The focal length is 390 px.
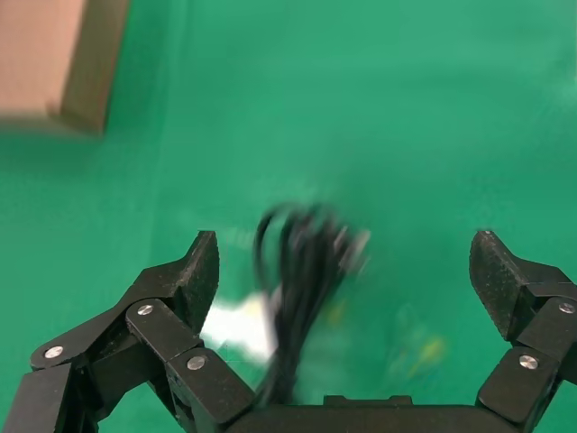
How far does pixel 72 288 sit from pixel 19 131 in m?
0.16

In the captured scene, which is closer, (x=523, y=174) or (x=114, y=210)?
(x=523, y=174)

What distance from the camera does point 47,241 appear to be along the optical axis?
365 mm

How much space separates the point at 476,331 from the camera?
26.3 cm

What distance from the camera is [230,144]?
13.18 inches

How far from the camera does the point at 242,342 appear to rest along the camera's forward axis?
305mm

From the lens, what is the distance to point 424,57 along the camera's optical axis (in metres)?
0.30

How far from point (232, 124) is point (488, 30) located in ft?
0.71

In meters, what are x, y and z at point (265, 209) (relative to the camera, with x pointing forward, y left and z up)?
(0.317, 0.018, 0.005)

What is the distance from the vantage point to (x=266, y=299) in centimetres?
30.1

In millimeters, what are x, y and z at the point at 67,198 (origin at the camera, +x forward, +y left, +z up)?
(368, 197, 16)

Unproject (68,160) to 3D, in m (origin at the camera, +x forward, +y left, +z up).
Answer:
(0.374, 0.200, 0.051)

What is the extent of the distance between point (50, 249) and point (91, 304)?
6.6 centimetres

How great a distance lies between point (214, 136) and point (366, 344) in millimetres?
209

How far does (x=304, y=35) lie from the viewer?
33.3 cm

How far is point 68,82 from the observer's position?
33.3 cm

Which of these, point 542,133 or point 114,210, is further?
point 114,210

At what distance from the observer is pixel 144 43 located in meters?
0.37

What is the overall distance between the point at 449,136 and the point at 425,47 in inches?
3.02

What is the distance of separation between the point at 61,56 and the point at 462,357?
0.44m
